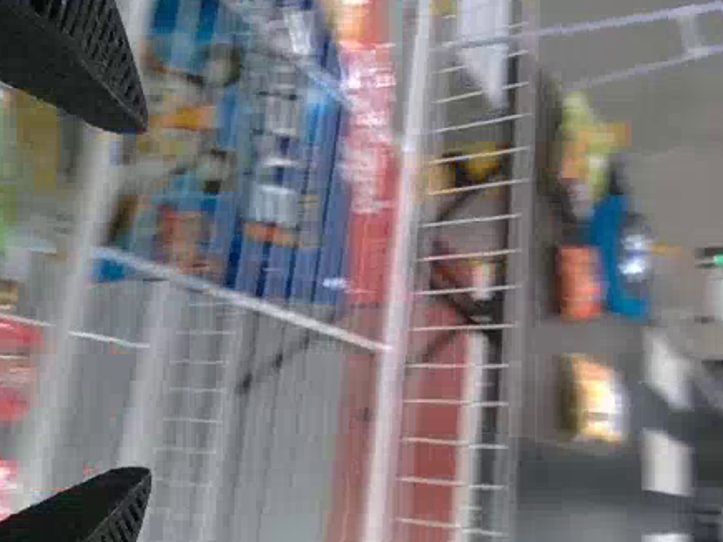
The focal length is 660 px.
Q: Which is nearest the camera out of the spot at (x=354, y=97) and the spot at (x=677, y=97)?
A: The spot at (x=354, y=97).
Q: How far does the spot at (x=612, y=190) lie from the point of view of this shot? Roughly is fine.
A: Approx. 1.6 meters.
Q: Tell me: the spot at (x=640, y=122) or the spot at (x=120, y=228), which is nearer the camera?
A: The spot at (x=120, y=228).
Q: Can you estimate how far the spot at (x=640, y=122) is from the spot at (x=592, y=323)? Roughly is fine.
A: Approx. 0.6 meters.
